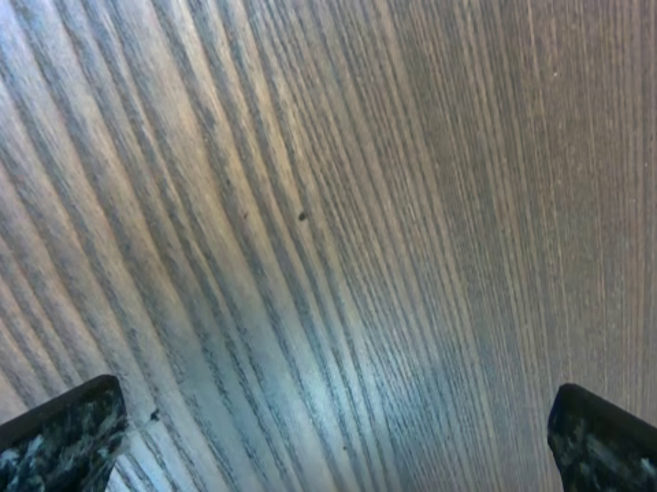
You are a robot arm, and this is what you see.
Query: Which is nearest the camera out of the surface at 62,233 and the surface at 70,433?
Result: the surface at 70,433
Query: Identify whichever of the surface at 56,310 and the surface at 408,305 lies farther from the camera.
Result: the surface at 408,305
Query: So how far is the surface at 408,305 from the surface at 467,60?
Result: 69 mm
Query: The surface at 56,310 and the surface at 62,233: distance?
Result: 20 mm
Query: Please report the distance between the lens and the surface at 467,60.
Result: 109 mm
Query: How far do you reckon the surface at 579,62 is from the surface at 70,433?
Result: 144 mm
